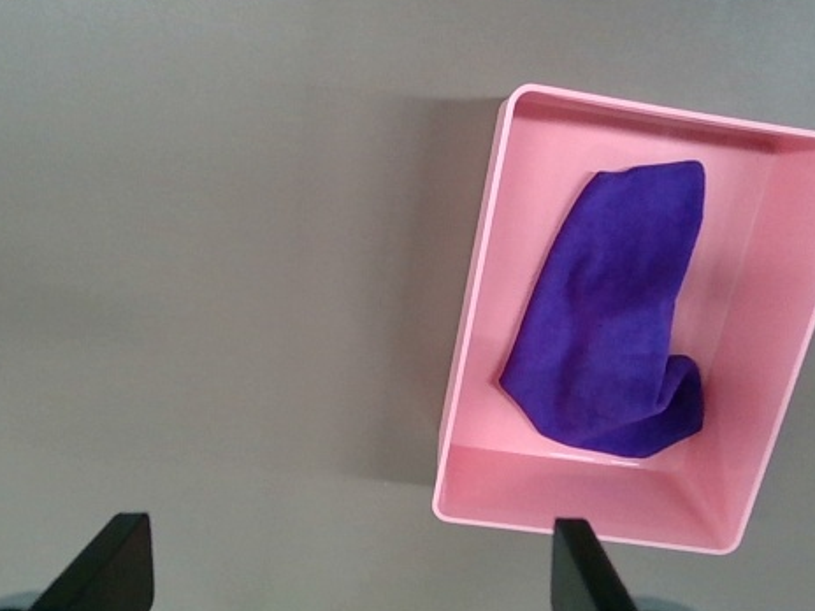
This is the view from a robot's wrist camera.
> Tell me if the purple cloth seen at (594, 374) is further right than the fingers. Write 1 for yes and 0 for no.
1
> How far in the gripper's pointing direction does the purple cloth lie beyond the fingertips? No need to be exact.
38 centimetres
